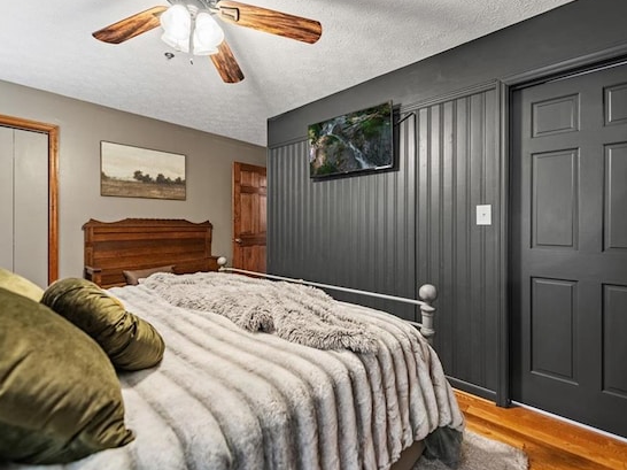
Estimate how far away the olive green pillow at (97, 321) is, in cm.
97.5
